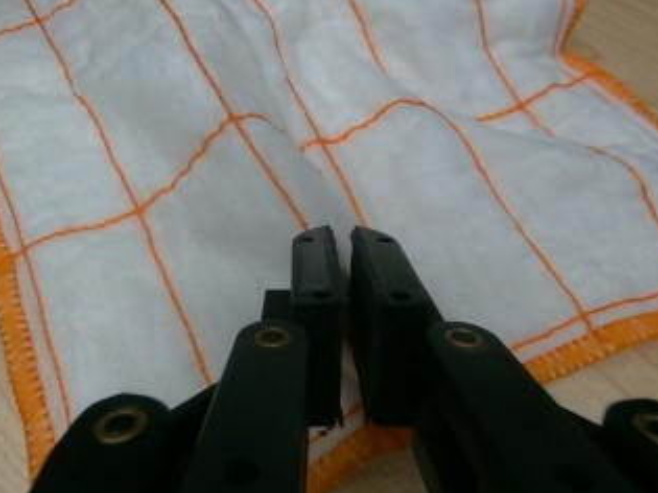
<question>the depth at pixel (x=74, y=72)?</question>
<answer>156 millimeters</answer>
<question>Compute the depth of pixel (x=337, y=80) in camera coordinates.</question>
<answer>163 millimeters</answer>
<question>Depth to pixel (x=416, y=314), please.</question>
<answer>76 millimeters</answer>
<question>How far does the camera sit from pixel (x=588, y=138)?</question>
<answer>169 millimeters</answer>
